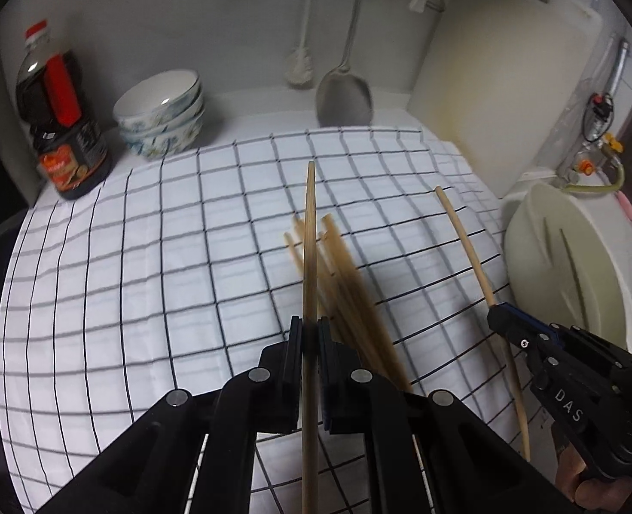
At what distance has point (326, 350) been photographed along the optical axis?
0.091 meters

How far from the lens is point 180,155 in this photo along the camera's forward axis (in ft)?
0.906

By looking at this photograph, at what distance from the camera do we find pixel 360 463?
15.2 centimetres

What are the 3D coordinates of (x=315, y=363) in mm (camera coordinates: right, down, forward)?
(0, 50, 118)

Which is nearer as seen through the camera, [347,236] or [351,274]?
[351,274]

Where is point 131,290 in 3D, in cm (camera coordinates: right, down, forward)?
(-16.9, 3.0, 19.8)

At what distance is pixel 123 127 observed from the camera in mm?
216

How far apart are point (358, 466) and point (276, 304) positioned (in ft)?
0.490

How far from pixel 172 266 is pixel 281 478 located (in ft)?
0.659

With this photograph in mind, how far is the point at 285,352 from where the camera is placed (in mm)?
91

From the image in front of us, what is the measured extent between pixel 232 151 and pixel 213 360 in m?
0.233

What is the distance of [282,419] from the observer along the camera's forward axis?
6.1cm

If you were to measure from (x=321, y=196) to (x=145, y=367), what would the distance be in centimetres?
24.4

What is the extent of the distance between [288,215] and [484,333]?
0.240 meters

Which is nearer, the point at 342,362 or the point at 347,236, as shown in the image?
the point at 342,362

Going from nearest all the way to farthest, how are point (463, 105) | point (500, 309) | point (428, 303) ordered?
point (500, 309), point (428, 303), point (463, 105)

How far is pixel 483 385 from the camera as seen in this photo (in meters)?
0.193

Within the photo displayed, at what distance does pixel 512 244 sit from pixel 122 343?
16.81 inches

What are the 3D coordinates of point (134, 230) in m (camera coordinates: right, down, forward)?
(-0.190, -0.028, 0.229)

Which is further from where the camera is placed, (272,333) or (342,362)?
(272,333)

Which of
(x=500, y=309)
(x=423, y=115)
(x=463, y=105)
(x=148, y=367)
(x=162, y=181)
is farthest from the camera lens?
(x=423, y=115)

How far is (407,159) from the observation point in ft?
1.139

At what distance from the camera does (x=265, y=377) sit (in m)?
0.073
